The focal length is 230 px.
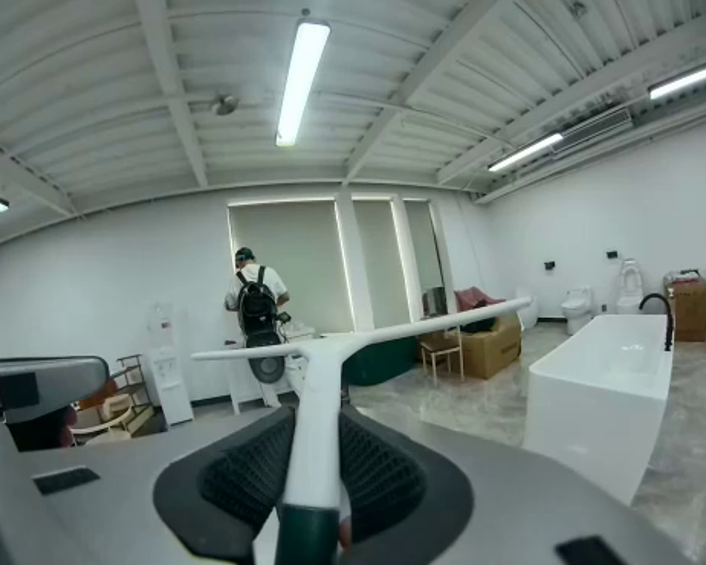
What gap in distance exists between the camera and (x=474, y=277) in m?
4.512

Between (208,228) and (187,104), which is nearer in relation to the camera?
(187,104)

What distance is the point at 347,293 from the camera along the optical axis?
361.1cm

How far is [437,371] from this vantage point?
291.4 centimetres

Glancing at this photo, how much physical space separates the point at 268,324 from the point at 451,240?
376.5cm

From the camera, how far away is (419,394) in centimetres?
237.8

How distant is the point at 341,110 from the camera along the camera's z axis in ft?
7.119

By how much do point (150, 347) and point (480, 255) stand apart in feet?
18.943

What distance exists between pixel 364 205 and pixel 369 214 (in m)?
0.175

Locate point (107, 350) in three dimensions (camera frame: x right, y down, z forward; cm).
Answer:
(-315.5, 86.9, 194.8)

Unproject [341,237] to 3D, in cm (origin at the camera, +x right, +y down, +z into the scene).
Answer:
(-17.1, -70.8, 360.0)

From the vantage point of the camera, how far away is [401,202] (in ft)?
13.187

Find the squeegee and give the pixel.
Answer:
(315,397)

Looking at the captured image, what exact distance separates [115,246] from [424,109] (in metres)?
4.255

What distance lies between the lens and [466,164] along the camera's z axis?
3.375m

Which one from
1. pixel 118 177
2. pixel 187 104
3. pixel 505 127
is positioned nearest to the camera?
pixel 187 104

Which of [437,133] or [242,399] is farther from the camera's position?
[437,133]

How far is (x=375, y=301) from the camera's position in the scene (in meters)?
3.757
